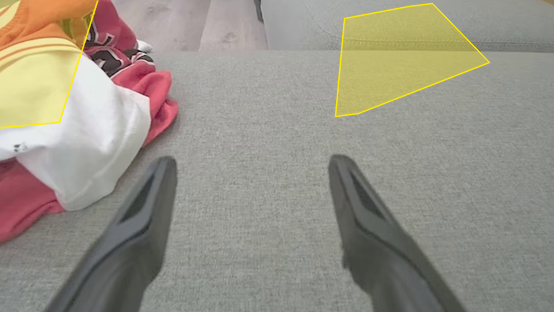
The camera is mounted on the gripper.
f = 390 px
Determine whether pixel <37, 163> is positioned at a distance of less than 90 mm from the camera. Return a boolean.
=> false
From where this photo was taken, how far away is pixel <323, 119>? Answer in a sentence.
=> Its depth is about 295 mm.
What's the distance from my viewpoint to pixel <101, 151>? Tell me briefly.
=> Somewhere near 204 mm.
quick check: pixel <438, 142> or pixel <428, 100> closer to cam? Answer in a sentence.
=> I'd say pixel <438, 142>.
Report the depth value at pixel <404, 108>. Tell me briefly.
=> Estimated at 313 mm.
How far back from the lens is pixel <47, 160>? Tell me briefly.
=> Close to 182 mm.
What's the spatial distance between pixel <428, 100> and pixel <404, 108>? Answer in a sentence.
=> My estimate is 28 mm.
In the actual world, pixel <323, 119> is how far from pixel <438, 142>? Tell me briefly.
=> approx 80 mm
